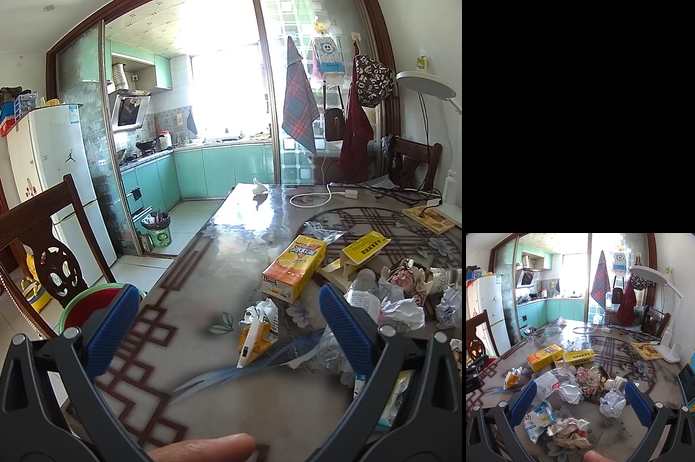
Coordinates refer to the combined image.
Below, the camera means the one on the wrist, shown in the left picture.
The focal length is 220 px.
Prompt: Checking: how far is the red-and-green basin located at (88, 305) from my camera right now, in m?
Response: 0.459 meters

Prompt: Distance of the spot at pixel (294, 166) from the lens, in m?
Response: 1.242 meters

Prompt: Depth of the small bin located at (156, 231) from the viewer, in m?
Response: 1.906 meters

Prompt: Give me the range from the camera to the orange snack wrapper located at (259, 332). In m, please.
Response: 0.225 meters

Prompt: ok so the spot at pixel (372, 219) and the spot at pixel (191, 342), which one is further away from the camera in this shot
Response: the spot at pixel (372, 219)

Prompt: How do the spot at pixel (392, 275) and the spot at pixel (234, 223) compare, which is closer to the camera?
Response: the spot at pixel (392, 275)

Prompt: What's the depth to the spot at pixel (191, 306), in m?
Response: 0.316 meters

Prompt: In this picture, how far from the camera is the spot at pixel (133, 80), in m?
Response: 2.398 meters

